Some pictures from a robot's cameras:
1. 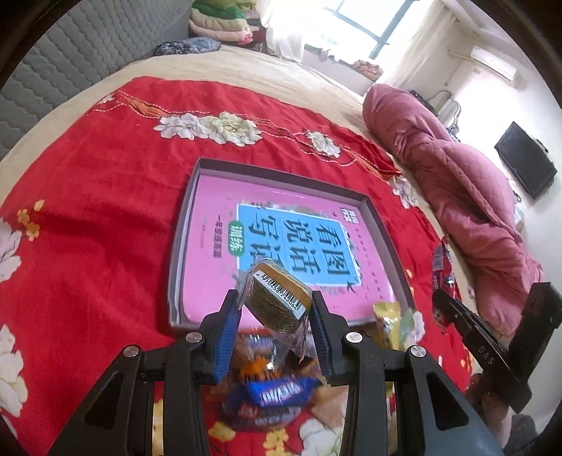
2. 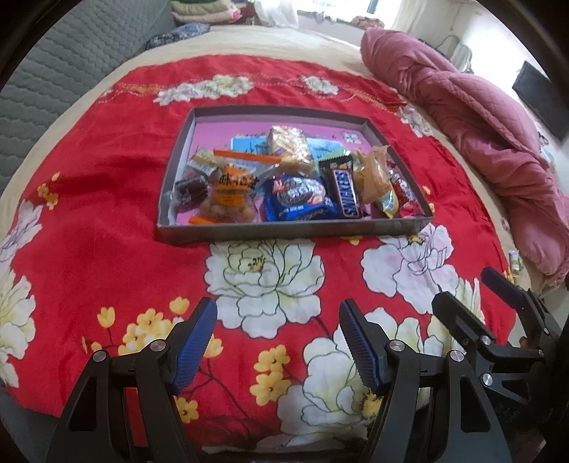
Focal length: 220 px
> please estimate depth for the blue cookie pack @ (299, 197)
The blue cookie pack @ (299, 197) sits about 205 mm away.
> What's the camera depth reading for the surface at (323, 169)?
Around 242 mm.
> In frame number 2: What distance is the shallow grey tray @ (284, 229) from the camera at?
Roughly 192 mm from the viewpoint.
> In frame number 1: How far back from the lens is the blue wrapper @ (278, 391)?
Maybe 133 mm.
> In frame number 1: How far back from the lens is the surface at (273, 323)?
I'd estimate 111 mm.
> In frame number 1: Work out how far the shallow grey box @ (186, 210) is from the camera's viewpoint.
I'd estimate 229 mm.
